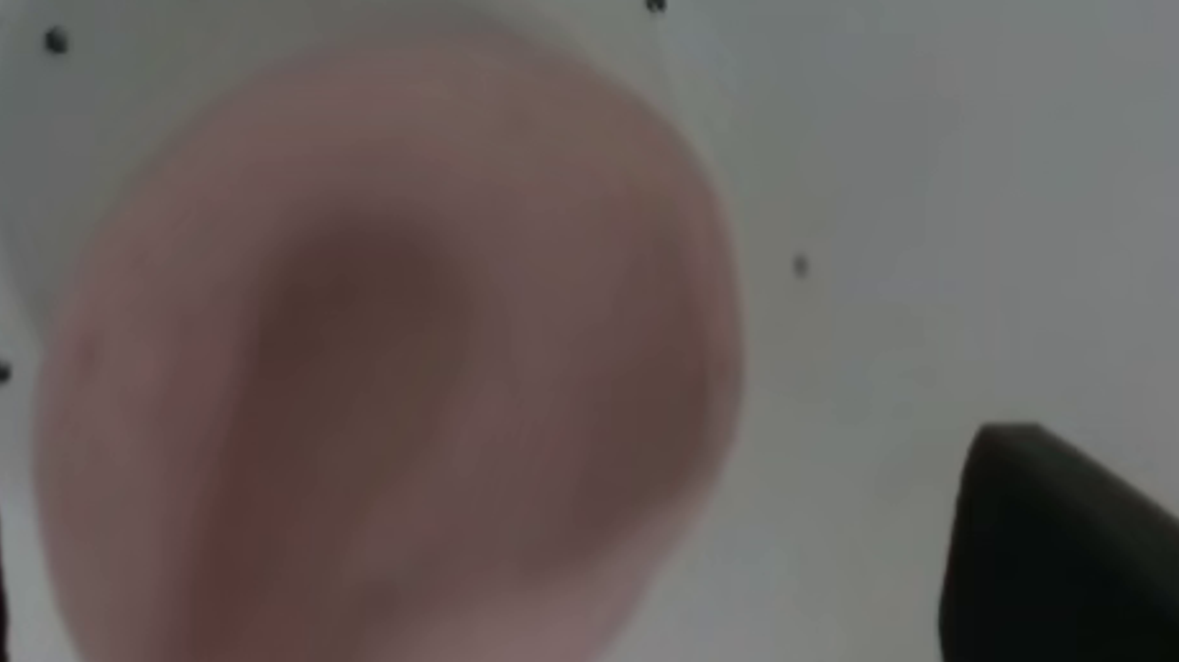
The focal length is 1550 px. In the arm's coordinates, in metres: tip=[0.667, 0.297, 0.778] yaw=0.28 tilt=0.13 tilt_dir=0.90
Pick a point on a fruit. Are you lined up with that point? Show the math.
Fruit: at (384, 400)
Where the gripper would land: (420, 312)
Offset right in the image: about -0.005 m
Offset up in the image: about -0.010 m
Image right, in the arm's axes = (cos(yaw), sin(yaw)) = (cos(0.28), sin(0.28)) = (0.961, 0.276)
Image up, in the arm's axes = (-sin(yaw), cos(yaw)) = (-0.276, 0.961)
Move = offset right * image right + offset up * image up = -0.005 * (0.961, 0.276) + (-0.010) * (-0.276, 0.961) = (-0.002, -0.011) m
Target = tip + move = (0.667, 0.297) + (-0.002, -0.011) = (0.665, 0.286) m
Distance to move = sqrt((-0.002)^2 + (-0.011)^2) = 0.011 m
Lined up (within 0.02 m)? 0.011 < 0.02, so yes
